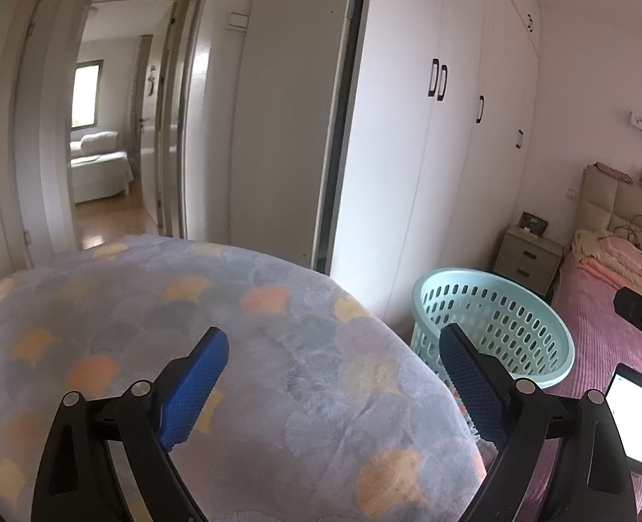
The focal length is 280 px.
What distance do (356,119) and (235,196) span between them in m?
0.61

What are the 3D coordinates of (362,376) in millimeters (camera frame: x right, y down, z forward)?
(33, 93, 213)

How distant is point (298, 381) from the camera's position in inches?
7.96

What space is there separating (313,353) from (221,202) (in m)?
0.94

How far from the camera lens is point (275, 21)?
0.60 m

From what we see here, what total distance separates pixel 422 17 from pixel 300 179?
55.5cm

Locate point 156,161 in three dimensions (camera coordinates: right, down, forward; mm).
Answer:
(-1365, -798, 1927)

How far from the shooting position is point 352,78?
47.6cm

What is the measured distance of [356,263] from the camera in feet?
2.43

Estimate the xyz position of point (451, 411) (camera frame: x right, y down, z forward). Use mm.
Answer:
(103, 122, 185)

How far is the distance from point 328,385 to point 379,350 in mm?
63

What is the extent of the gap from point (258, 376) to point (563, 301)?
1.27 m

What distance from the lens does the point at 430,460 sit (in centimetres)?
14.5

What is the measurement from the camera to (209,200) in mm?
990

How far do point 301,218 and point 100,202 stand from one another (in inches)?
132.91

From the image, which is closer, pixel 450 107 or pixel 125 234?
pixel 450 107

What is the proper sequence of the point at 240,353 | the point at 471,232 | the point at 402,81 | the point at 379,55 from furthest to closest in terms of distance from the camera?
1. the point at 471,232
2. the point at 402,81
3. the point at 379,55
4. the point at 240,353

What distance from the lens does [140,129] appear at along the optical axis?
7.399 feet

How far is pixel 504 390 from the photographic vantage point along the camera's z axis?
0.07 meters

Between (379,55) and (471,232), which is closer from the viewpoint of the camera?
(379,55)

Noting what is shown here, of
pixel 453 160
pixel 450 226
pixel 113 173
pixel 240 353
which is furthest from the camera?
pixel 113 173

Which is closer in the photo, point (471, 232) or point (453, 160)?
point (453, 160)

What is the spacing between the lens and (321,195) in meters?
0.61
